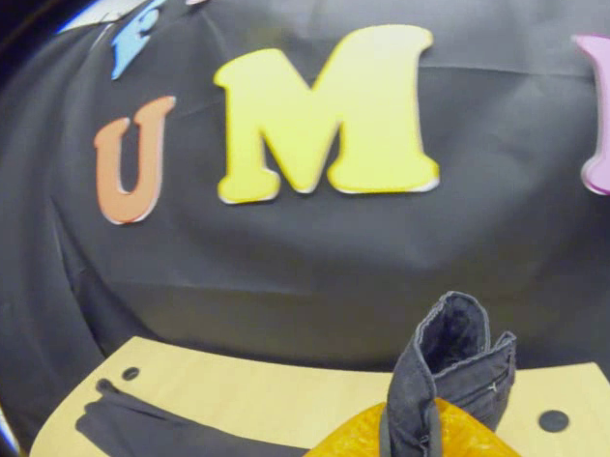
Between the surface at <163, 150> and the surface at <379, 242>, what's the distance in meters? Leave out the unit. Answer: 0.484
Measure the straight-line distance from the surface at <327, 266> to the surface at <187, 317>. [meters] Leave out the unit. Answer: 0.395
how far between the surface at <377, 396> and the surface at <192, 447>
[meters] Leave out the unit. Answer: 0.329
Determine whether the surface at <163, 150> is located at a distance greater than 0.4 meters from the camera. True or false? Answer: true
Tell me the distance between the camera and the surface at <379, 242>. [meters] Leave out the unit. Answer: 0.449
